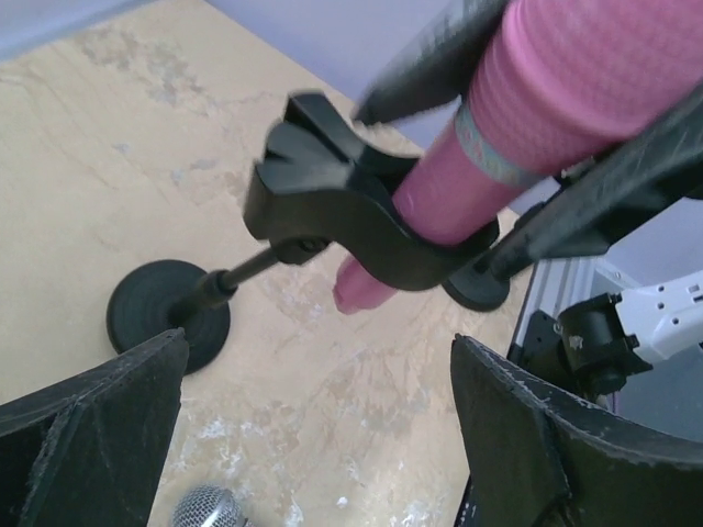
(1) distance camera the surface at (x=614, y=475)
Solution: It's roughly 6 cm from the lens.
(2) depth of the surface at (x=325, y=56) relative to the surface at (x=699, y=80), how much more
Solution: Around 64 cm deeper.
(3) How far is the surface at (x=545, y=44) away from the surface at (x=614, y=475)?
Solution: They're about 10 cm apart.
